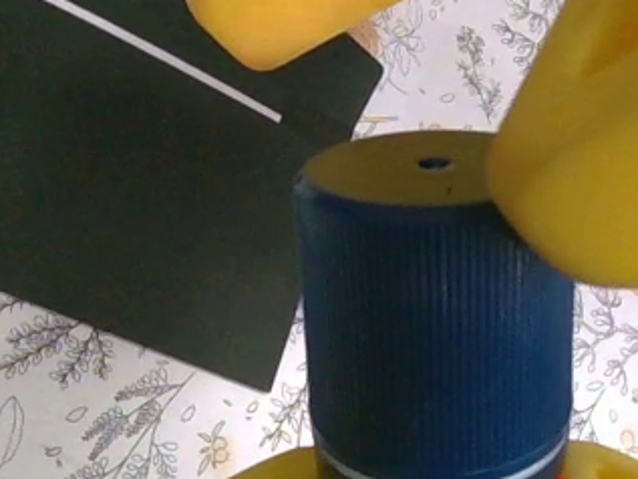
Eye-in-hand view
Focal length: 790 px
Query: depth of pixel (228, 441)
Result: 29.1cm.
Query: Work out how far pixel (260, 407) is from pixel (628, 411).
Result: 19.1cm.
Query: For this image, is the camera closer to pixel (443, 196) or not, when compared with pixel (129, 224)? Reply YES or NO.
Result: YES.
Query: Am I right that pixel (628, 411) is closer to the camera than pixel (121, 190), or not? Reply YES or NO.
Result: NO.
